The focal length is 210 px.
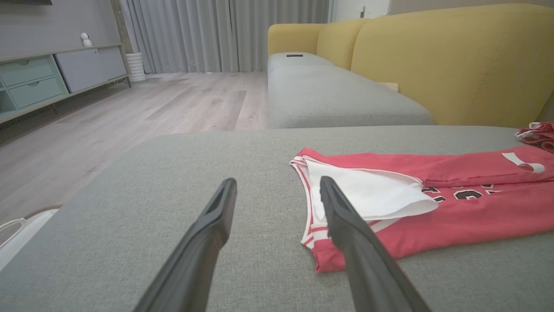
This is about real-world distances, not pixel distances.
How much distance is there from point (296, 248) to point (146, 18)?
4300 mm

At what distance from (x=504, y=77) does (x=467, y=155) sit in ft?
1.72

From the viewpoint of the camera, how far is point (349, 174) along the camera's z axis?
0.29 m

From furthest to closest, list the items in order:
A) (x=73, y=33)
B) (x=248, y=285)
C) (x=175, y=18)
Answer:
1. (x=175, y=18)
2. (x=73, y=33)
3. (x=248, y=285)

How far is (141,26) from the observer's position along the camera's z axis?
3222 millimetres

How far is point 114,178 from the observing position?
0.35 meters

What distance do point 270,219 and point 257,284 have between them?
75mm

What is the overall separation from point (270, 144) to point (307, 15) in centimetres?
370.1

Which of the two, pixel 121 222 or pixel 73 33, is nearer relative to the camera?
pixel 121 222

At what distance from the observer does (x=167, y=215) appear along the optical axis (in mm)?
263

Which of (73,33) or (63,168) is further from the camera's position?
(73,33)

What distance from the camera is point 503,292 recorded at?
0.606 feet

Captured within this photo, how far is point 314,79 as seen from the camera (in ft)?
3.35

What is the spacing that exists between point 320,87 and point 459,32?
1.617ft

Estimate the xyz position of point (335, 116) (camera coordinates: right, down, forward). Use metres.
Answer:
(0.193, -0.162, 0.698)

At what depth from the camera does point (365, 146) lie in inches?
15.58

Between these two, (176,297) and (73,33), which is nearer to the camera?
(176,297)

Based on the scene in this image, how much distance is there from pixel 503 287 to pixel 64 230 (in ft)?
1.62

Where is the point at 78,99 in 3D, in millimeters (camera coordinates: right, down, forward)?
(-2149, -715, 2189)

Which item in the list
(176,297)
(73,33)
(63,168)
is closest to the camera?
(176,297)

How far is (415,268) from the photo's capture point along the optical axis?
204 mm

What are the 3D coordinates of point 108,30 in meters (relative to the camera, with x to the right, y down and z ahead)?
(-2.195, -1.755, 2.629)

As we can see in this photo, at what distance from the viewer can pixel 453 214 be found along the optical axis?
231 millimetres
